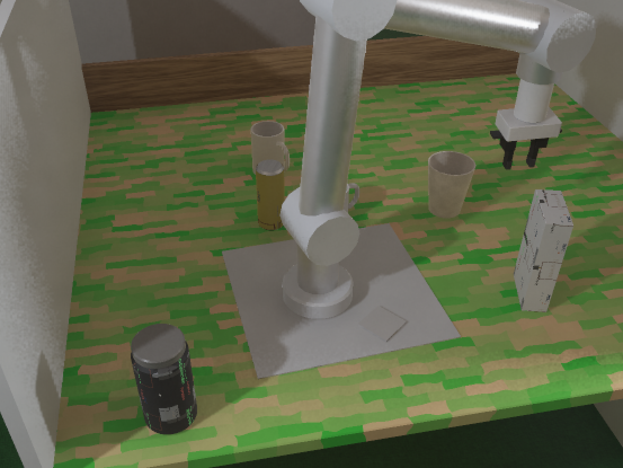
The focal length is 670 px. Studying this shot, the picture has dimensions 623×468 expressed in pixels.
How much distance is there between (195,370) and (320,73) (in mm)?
482

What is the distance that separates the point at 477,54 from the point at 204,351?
3.935 ft

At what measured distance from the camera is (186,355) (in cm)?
86.7

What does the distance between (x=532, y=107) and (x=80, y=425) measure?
84.9 cm

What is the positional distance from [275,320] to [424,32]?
507 millimetres

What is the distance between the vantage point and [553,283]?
1092 mm

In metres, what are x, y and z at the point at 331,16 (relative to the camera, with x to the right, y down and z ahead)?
(0.024, -0.263, 0.809)

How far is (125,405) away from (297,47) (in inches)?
42.18

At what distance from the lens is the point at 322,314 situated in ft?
3.599

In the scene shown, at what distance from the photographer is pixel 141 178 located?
56.91 inches

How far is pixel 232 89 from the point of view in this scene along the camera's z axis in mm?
1735

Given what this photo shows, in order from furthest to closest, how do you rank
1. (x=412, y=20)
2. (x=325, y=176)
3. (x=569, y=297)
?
(x=569, y=297) > (x=325, y=176) > (x=412, y=20)

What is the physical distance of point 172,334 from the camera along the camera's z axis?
87.1 centimetres

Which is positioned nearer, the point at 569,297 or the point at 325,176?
the point at 325,176

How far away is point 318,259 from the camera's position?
1031 millimetres

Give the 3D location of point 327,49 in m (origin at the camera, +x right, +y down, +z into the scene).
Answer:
(0.020, -0.239, 0.864)

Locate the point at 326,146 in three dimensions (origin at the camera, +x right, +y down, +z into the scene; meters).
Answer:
(0.020, -0.124, 0.940)

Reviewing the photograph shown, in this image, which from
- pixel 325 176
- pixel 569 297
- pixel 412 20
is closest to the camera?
pixel 412 20

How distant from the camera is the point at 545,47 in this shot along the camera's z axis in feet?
3.240

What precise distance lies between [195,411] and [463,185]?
66.9cm

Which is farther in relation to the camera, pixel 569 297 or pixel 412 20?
pixel 569 297

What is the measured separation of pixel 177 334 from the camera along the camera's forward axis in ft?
2.858
